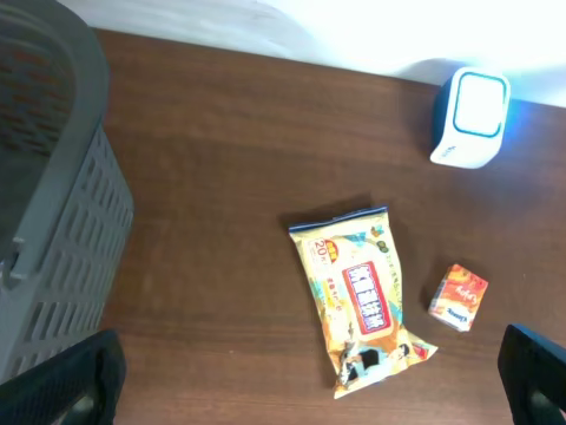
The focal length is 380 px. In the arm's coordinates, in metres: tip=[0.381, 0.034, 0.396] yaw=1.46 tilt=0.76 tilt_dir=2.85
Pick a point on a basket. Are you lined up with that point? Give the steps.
Basket: at (32, 218)
Going straight down, the gripper lands at: (258, 331)
Gap right in the picture ≈ -0.134 m
Gap up in the picture ≈ 0.060 m
Picture right, in the arm's axes = (cos(yaw), sin(yaw)) = (cos(1.46), sin(1.46)) = (0.111, 0.994)
Picture up, in the arm's axes = (-sin(yaw), cos(yaw)) = (-0.994, 0.111)
Move = gap right × picture right + gap up × picture up = -0.134 × (0.111, 0.994) + 0.060 × (-0.994, 0.111) = (-0.075, -0.127) m
New position = tip + move = (0.381, 0.034) + (-0.075, -0.127) = (0.306, -0.093) m
Distance to move = √((-0.075)² + (-0.127)²) = 0.147 m
Lined up (within 0.02 m)? 0.147 ≥ 0.02, so no
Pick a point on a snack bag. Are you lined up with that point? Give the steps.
Snack bag: at (346, 246)
Going straight down, the gripper lands at: (258, 331)
Gap right in the picture ≈ 0.106 m
Gap up in the picture ≈ 0.106 m
Picture right, in the arm's axes = (cos(yaw), sin(yaw)) = (cos(1.46), sin(1.46)) = (0.111, 0.994)
Picture up, in the arm's axes = (-sin(yaw), cos(yaw)) = (-0.994, 0.111)
Move = gap right × picture right + gap up × picture up = 0.106 × (0.111, 0.994) + 0.106 × (-0.994, 0.111) = (-0.094, 0.117) m
New position = tip + move = (0.381, 0.034) + (-0.094, 0.117) = (0.287, 0.151) m
Distance to move = √((-0.094)² + 0.117²) = 0.150 m
Lined up (within 0.02 m)? 0.150 ≥ 0.02, so no
